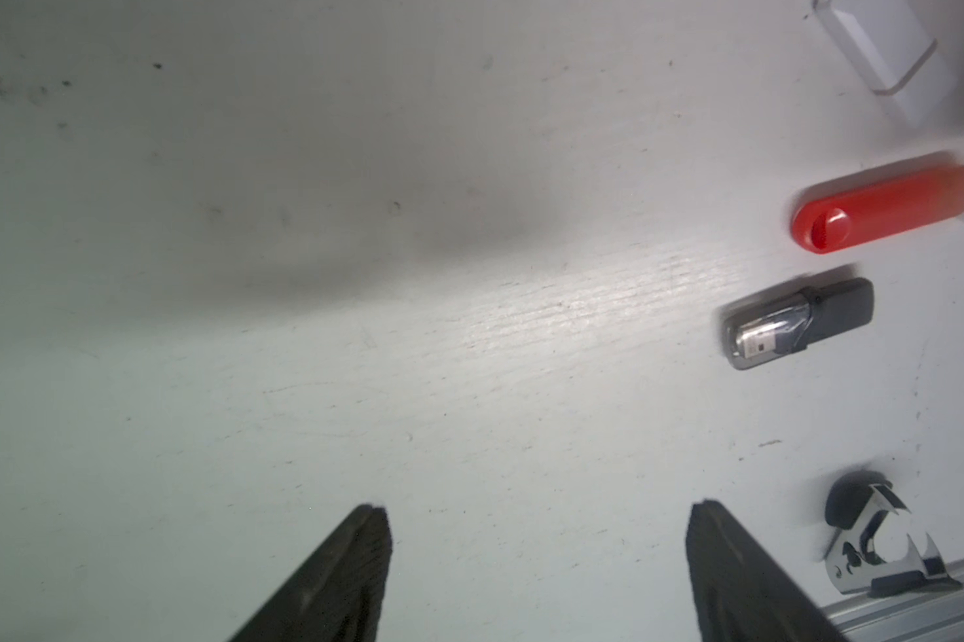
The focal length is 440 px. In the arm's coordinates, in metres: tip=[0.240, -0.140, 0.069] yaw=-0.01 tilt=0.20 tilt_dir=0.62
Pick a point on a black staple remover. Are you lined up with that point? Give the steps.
Black staple remover: pixel (881, 539)
Going straight down, the gripper lands at: (517, 366)
Offset right in the image ≈ 0.154 m
Offset up in the image ≈ -0.085 m
Image right, in the arm's axes = (cos(yaw), sin(yaw)) = (cos(-0.01), sin(-0.01)) = (1.000, -0.010)
Image up, in the arm's axes = (-sin(yaw), cos(yaw)) = (0.010, 1.000)
Move = offset right · image right + offset up · image up = 0.154 · (1.000, -0.010) + (-0.085) · (0.010, 1.000) = (0.153, -0.087) m
New position = tip + move = (0.240, -0.140) + (0.153, -0.087) = (0.393, -0.227) m
Length of the move = √(0.153² + (-0.087)²) = 0.176 m
Lined up (within 0.02 m)? 0.176 ≥ 0.02, so no
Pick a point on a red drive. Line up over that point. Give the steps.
Red drive: pixel (886, 203)
Going straight down, the gripper lands at: (517, 366)
Offset right in the image ≈ 0.122 m
Offset up in the image ≈ 0.051 m
Image right, in the arm's axes = (cos(yaw), sin(yaw)) = (cos(-0.01), sin(-0.01)) = (1.000, -0.010)
Image up, in the arm's axes = (-sin(yaw), cos(yaw)) = (0.010, 1.000)
Move = offset right · image right + offset up · image up = 0.122 · (1.000, -0.010) + 0.051 · (0.010, 1.000) = (0.123, 0.050) m
New position = tip + move = (0.240, -0.140) + (0.123, 0.050) = (0.363, -0.090) m
Length of the move = √(0.123² + 0.050²) = 0.133 m
Lined up before moving (within 0.02 m)? 0.133 ≥ 0.02, so no
